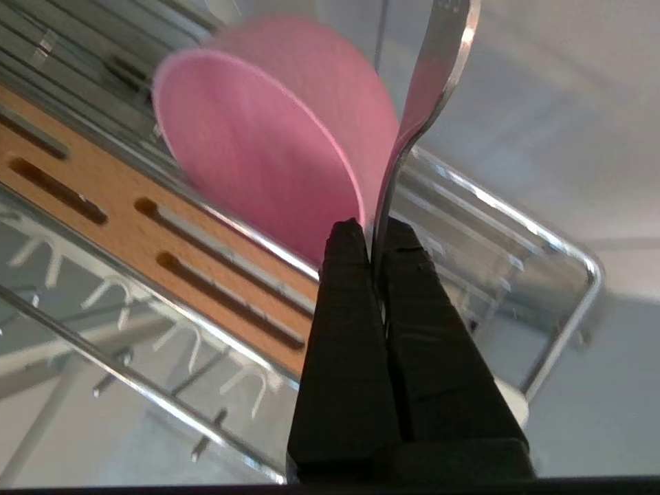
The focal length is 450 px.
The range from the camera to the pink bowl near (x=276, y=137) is 10.1 inches.
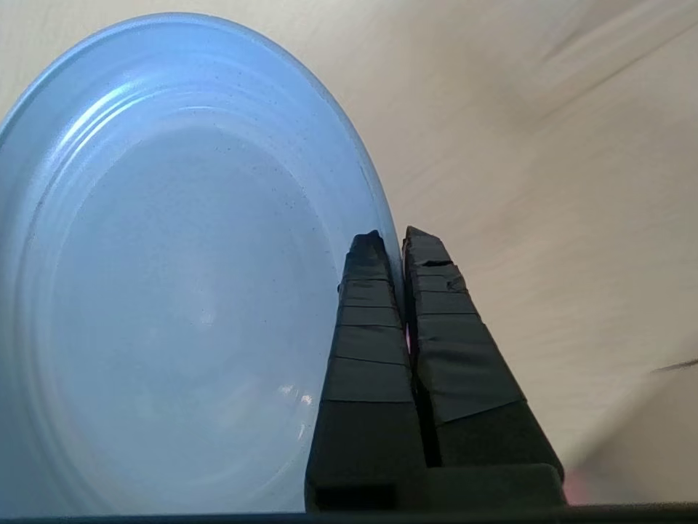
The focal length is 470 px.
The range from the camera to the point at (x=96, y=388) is 7.5 inches.
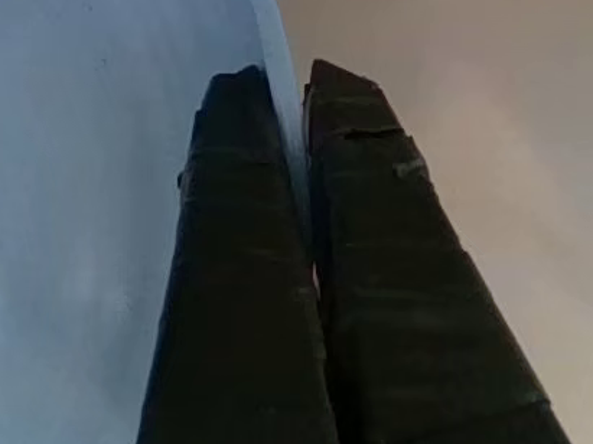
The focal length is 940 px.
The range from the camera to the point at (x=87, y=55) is 6.6 inches.
